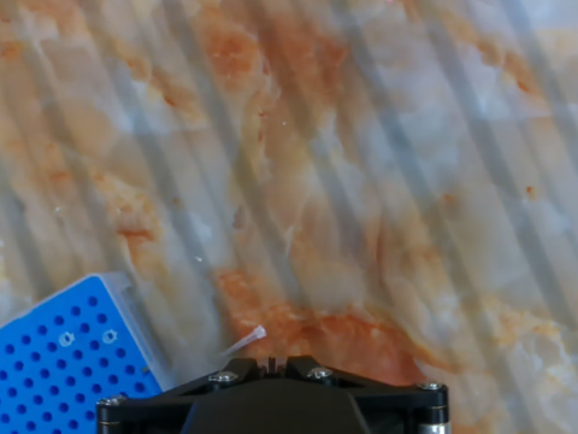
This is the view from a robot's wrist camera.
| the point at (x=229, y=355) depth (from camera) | 28.6 cm |
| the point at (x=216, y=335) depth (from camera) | 28.6 cm |
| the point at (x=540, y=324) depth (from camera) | 28.2 cm |
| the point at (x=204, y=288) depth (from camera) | 28.7 cm |
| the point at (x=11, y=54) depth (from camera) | 29.2 cm |
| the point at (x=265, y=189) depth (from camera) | 28.7 cm |
